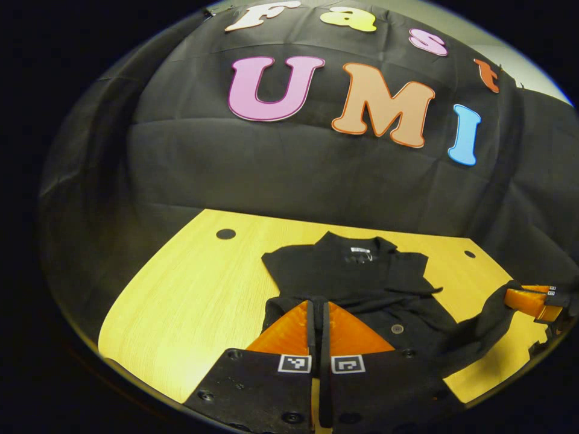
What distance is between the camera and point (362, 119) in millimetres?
481

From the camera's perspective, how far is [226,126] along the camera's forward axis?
525 mm

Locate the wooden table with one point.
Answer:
(177, 289)

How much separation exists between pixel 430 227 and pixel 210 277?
0.76m

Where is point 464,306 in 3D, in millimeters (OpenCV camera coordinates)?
(350, 217, 225)

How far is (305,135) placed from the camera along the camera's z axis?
1.733 ft

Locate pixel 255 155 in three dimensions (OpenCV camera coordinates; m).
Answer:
(-0.112, -0.215, 0.565)

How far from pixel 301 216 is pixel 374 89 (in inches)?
21.62

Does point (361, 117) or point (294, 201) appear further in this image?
point (294, 201)

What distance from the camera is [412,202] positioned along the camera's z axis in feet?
1.89

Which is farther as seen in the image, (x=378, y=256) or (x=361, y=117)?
(x=361, y=117)

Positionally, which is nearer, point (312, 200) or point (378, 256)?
point (378, 256)

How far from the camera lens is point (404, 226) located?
628 mm

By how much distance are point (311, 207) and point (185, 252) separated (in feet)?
1.39

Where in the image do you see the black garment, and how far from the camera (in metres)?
[357, 276], 0.343 metres

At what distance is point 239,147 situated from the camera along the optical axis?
55.4cm

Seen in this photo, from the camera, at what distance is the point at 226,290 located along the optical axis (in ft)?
0.95

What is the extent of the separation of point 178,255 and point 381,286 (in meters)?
0.42

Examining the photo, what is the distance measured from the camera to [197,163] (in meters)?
0.57
